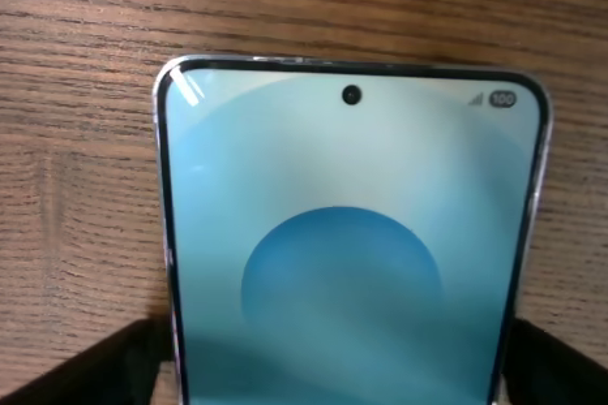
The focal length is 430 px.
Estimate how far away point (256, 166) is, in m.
0.08
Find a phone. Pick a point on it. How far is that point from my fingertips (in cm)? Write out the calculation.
Where the fingertips would meet: at (331, 342), depth ≈ 9.5 cm
Phone: at (351, 172), depth ≈ 7.5 cm
Ahead = object depth − fingertip depth = 7.5 − 9.5 = -2.0 cm
Right of the fingertips ≈ 0.4 cm
Down from the fingertips ≈ -3.7 cm
Distance = √(ahead² + right² + down²) = √((-2.0)² + 0.4² + (-3.7)²) = 4.2 cm
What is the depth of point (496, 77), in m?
0.07
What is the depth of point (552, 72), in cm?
7.9
